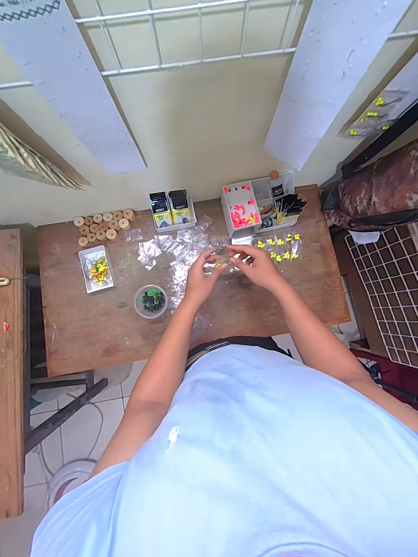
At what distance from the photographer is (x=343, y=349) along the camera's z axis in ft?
1.418

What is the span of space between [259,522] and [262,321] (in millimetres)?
587

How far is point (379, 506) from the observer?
164 mm

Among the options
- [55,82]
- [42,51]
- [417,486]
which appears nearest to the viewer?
[417,486]

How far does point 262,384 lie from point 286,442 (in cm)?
9.3

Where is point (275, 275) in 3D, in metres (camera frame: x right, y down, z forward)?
(0.156, -0.006, 0.515)

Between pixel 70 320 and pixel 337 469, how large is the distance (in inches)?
30.00

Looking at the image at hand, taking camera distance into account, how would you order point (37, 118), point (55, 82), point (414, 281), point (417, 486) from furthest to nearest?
point (414, 281) > point (37, 118) > point (55, 82) > point (417, 486)

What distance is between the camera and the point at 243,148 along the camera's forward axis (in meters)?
0.593

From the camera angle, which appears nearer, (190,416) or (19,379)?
(190,416)

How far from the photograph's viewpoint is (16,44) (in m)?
0.256

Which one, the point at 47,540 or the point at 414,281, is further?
the point at 414,281

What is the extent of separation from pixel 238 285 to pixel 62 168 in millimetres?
565

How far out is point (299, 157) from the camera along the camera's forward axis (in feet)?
1.556

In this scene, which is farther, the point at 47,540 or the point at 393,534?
the point at 47,540

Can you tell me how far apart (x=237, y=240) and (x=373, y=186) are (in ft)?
1.251

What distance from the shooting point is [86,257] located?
72.1 centimetres

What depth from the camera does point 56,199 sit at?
0.703 meters

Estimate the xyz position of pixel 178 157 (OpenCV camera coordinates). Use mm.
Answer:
(-81, -327, 595)

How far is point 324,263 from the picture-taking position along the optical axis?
0.748 meters

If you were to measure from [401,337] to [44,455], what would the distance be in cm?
193.1

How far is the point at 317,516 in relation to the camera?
0.159 m

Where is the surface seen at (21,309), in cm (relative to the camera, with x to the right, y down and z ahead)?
(-54.6, 9.1, 63.9)
